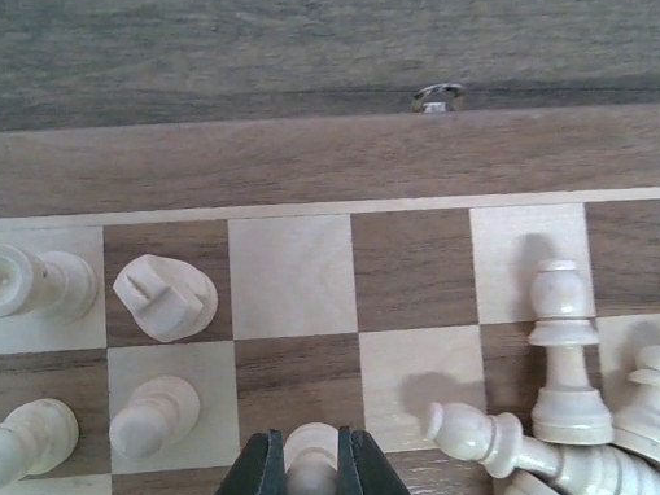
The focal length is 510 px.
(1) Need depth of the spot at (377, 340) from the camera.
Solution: 0.125 metres
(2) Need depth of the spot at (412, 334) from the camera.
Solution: 0.126 metres
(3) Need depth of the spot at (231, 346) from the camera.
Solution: 0.122 metres
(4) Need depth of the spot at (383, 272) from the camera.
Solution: 0.128 metres
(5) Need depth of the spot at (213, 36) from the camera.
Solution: 0.158 metres
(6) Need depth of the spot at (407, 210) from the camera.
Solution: 0.131 metres
